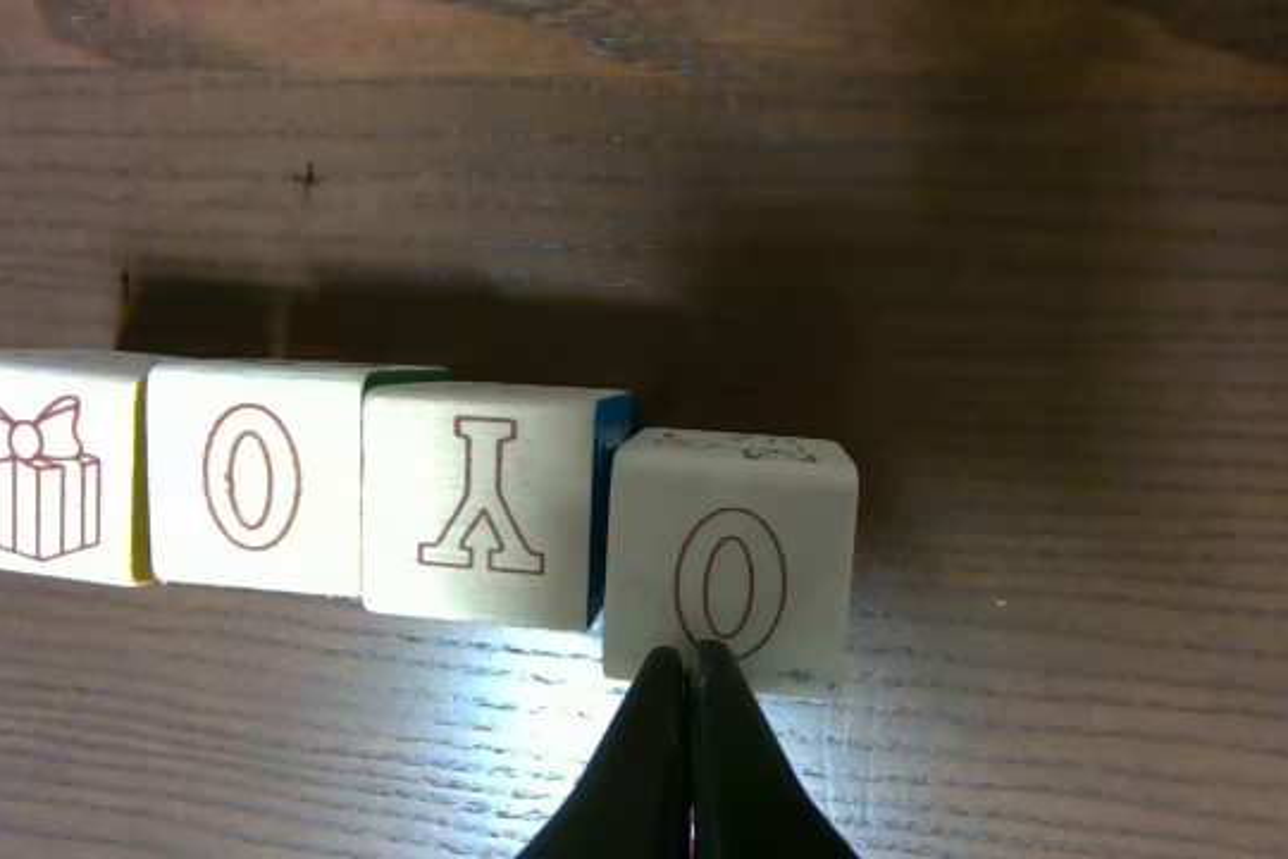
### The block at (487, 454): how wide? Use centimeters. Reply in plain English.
Edge to edge, the block at (487, 454) spans 3.0 cm.

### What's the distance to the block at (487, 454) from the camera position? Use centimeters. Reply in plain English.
The block at (487, 454) is at a depth of 9.6 cm.

